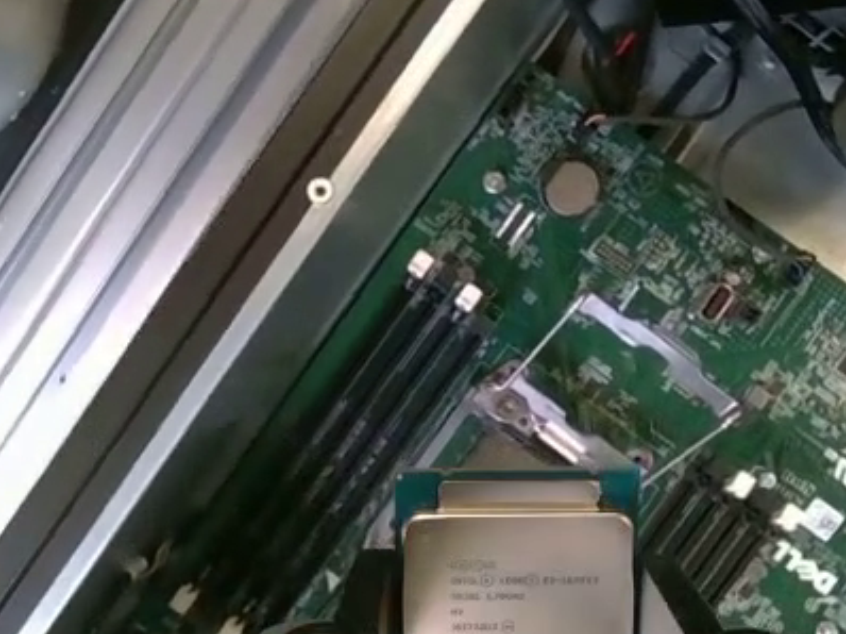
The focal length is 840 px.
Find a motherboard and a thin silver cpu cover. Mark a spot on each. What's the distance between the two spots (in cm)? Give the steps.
Motherboard: pixel (570, 307), depth ≈ 30.4 cm
Thin silver cpu cover: pixel (519, 596), depth ≈ 13.7 cm
Gap across the image ≈ 6.3 cm
Depth gap = 30.4 - 13.7 = 16.7 cm
Total distance = sqrt(gap across the image^2 + depth gap^2) = sqrt(6.3^2 + 16.7^2) = 17.8 cm
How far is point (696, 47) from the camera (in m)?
0.319
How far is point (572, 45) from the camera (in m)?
0.318
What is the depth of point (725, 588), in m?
0.299
